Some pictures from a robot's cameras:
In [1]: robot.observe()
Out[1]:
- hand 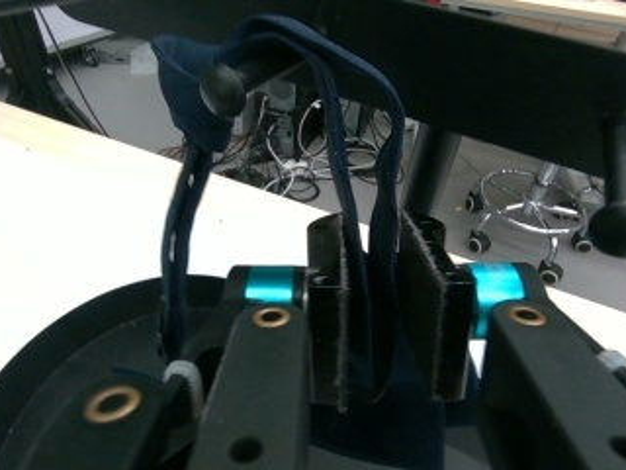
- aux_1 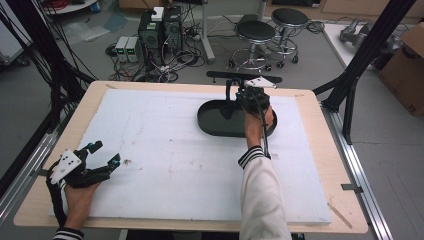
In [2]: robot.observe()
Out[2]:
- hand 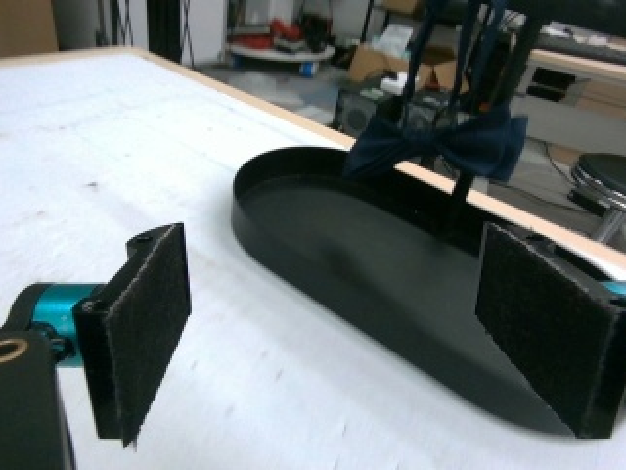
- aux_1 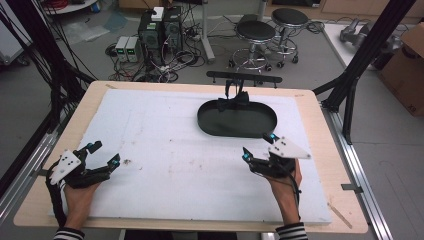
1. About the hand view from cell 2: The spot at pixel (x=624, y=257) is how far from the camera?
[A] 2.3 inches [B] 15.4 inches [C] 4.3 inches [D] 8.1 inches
[B]
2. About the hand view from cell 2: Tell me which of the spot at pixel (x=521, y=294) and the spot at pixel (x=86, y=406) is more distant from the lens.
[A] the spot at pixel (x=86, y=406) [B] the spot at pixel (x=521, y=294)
[A]
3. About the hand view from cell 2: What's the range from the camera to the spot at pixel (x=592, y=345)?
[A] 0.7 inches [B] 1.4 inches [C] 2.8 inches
[C]
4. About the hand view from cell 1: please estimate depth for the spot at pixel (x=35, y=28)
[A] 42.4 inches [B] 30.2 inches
[A]
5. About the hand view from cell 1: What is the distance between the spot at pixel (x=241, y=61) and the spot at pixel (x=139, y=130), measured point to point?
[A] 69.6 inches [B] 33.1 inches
[A]
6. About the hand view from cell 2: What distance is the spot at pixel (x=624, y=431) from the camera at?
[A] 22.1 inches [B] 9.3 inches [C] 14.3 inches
[B]
